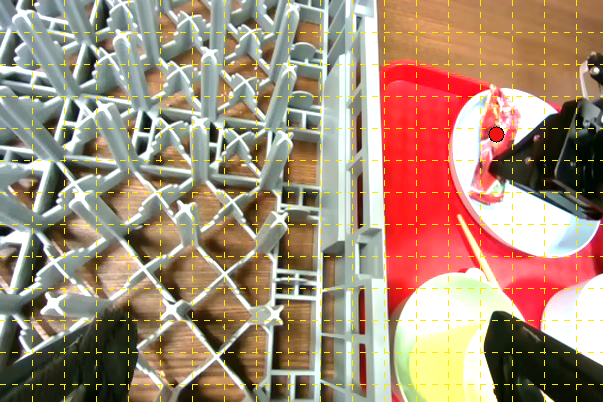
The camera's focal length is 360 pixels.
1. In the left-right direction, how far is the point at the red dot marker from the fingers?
Lining my fingers up with the point at the red dot marker takes a sideways move of 18.4 cm right.
